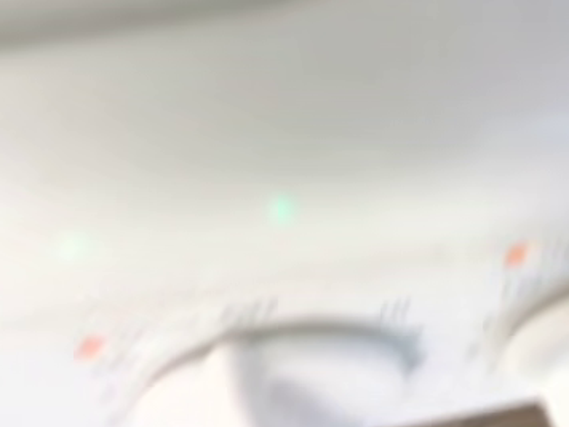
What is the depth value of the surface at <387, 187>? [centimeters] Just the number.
12.9
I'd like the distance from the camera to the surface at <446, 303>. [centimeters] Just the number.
16.4
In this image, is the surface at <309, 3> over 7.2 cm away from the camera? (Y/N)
Y
